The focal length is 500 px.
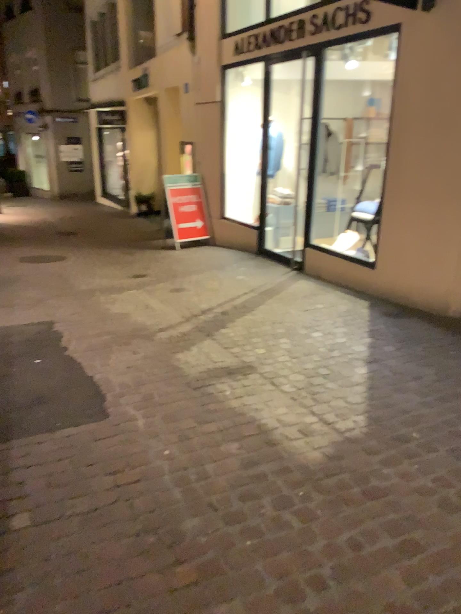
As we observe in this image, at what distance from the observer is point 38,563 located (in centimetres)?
175

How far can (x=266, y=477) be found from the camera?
2.24 m

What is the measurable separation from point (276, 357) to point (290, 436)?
106 cm

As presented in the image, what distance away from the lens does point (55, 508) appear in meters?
2.03

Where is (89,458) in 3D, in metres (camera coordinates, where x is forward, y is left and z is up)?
(2.38, 0.67, -0.75)

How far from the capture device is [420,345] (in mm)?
3732

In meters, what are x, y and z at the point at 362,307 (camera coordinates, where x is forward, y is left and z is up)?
(4.70, -1.24, -0.06)

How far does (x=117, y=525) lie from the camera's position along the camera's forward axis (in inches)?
76.2

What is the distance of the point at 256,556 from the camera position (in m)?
1.78

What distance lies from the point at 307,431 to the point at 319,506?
0.60 meters

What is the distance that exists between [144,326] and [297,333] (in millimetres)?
1297

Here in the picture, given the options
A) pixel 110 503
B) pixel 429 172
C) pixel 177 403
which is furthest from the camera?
pixel 429 172

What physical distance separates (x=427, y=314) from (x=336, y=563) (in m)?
3.12

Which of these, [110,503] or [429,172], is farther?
[429,172]

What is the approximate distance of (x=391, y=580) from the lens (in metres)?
1.67

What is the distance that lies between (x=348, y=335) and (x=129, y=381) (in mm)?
1761

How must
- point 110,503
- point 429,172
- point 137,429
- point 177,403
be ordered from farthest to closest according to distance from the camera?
point 429,172
point 177,403
point 137,429
point 110,503

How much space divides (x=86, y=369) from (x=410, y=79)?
138 inches

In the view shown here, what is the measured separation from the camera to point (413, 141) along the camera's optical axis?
437 cm

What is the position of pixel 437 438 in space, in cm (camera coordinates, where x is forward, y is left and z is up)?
(252, -104, -69)

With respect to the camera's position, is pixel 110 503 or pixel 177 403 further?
pixel 177 403

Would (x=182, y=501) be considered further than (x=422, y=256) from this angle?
No

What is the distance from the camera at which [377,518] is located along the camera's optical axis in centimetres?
197
